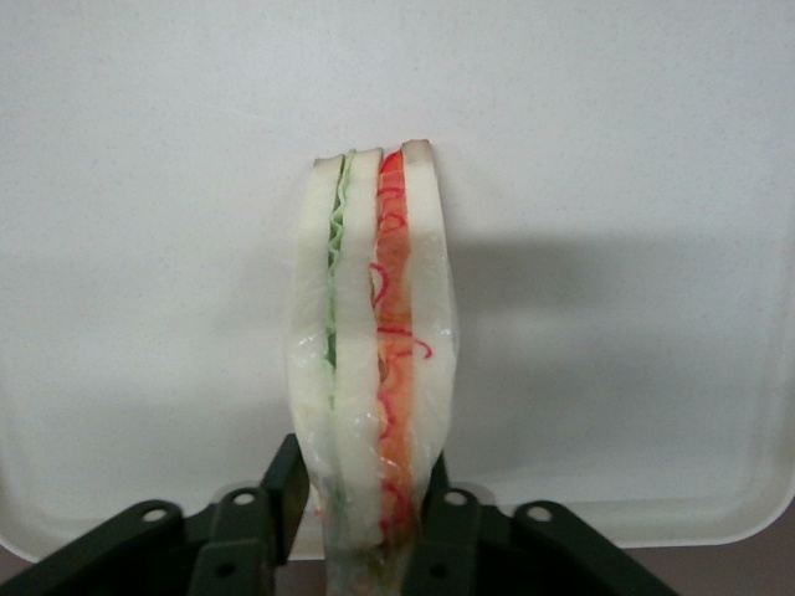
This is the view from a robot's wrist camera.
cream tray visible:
1.
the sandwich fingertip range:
0.047 m.
